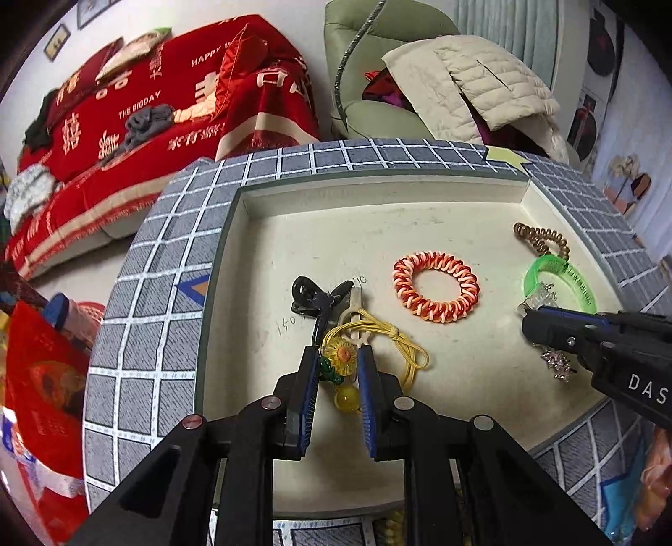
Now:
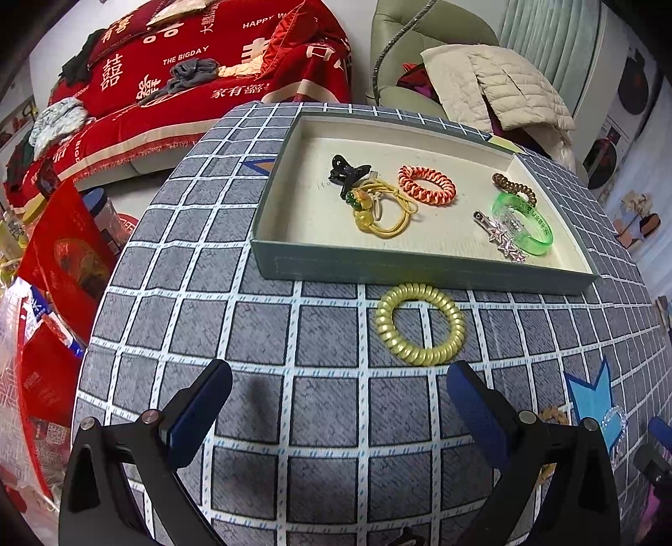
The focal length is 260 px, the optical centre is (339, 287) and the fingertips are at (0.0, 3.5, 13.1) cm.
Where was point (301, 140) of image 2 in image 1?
[247, 229]
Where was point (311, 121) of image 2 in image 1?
[258, 197]
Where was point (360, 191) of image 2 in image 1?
[339, 344]
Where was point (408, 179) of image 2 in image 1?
[410, 289]
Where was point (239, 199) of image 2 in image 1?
[180, 361]
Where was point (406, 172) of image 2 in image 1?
[405, 272]
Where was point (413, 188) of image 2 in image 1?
[419, 305]
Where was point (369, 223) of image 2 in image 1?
[356, 406]
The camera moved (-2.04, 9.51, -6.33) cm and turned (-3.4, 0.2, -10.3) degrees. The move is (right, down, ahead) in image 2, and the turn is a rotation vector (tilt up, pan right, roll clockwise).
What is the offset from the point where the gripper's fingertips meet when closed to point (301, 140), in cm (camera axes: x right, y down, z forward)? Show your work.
In image 1: (247, 229)
Lens distortion: too large to triangulate
Estimated depth ~ 25.0 cm
Right of the camera ~ -4.2 cm
Down from the camera ~ -16.2 cm
From the fingertips = (right, down, depth) - fingertips = (-4.2, -16.2, 25.0) - (0.0, 3.5, 13.1) = (-4.2, -19.7, 11.9) cm
Would closing now pinch that exact spot? no
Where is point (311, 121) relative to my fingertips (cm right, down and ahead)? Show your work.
In image 1: (258, 197)
Lens distortion: too large to triangulate
Estimated depth ~ 25.2 cm
Right of the camera ~ -3.1 cm
Down from the camera ~ -19.0 cm
From the fingertips = (right, down, depth) - fingertips = (-3.1, -19.0, 25.2) - (0.0, 3.5, 13.1) = (-3.1, -22.5, 12.1) cm
Would closing now pinch that exact spot? no
